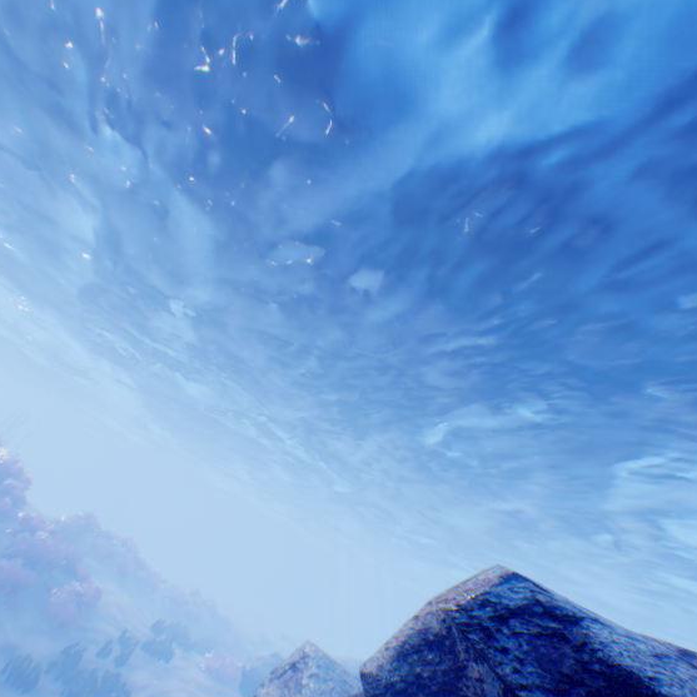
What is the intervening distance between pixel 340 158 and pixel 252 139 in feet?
7.71

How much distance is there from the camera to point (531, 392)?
45.3 feet

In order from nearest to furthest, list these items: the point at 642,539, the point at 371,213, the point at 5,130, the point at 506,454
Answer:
1. the point at 371,213
2. the point at 5,130
3. the point at 506,454
4. the point at 642,539

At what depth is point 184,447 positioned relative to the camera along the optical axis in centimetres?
4701

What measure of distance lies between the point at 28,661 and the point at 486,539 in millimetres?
27910

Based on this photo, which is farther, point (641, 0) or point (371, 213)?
point (371, 213)

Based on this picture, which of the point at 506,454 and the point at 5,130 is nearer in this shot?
the point at 5,130

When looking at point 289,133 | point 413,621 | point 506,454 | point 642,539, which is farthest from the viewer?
point 642,539

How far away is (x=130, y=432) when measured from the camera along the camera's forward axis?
53.5 metres

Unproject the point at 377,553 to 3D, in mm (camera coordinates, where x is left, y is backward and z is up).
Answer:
(-4053, -56275, -29628)

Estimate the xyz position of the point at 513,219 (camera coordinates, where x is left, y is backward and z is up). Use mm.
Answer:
(-3642, -9184, 2824)

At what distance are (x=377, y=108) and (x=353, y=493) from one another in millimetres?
30929

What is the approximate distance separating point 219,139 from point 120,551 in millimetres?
24020

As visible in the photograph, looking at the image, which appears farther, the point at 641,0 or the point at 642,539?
the point at 642,539

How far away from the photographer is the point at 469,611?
2.88 meters

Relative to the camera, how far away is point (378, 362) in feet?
52.1

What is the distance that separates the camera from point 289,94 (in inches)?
347

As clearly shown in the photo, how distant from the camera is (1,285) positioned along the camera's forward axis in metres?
25.5

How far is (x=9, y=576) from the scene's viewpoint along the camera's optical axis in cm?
1296

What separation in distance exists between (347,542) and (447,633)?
201 feet

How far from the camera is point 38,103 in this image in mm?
11680

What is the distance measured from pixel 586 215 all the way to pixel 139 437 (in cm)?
5879

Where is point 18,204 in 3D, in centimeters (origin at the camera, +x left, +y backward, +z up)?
(1388, -1661, 599)
